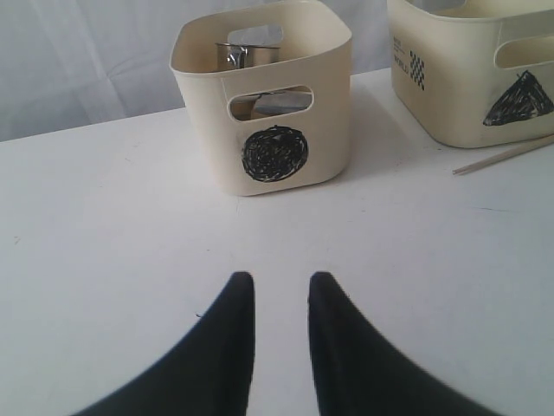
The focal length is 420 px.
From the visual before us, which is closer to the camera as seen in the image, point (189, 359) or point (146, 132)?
point (189, 359)

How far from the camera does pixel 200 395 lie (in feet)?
0.208

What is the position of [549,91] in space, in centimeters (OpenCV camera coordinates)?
(27.9, -9.9, 44.0)

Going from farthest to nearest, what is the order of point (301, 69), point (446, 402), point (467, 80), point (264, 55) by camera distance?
1. point (264, 55)
2. point (467, 80)
3. point (301, 69)
4. point (446, 402)

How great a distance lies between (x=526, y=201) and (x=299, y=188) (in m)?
0.223

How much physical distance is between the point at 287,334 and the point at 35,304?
230 mm

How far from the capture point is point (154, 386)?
66 millimetres

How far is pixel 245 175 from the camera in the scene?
45.0 cm

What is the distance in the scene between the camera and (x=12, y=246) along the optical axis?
461 mm

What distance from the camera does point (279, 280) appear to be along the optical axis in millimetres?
365

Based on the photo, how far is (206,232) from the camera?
0.436 metres

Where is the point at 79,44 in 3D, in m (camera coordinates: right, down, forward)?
(-0.316, -0.232, 0.692)

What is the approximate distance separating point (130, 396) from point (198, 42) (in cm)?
54.7

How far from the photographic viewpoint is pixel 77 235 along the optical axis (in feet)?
1.521

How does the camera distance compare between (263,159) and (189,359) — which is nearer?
(189,359)

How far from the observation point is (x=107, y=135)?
0.671 m

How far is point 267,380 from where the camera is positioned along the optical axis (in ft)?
0.942

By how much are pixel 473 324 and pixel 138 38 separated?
634 millimetres

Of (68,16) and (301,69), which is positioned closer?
(301,69)

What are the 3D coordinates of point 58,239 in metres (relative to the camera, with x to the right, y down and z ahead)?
(-0.233, 0.054, 0.461)

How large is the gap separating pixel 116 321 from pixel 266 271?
0.129m

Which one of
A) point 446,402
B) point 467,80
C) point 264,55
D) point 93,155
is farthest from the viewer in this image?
point 93,155

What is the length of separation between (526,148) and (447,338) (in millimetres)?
279
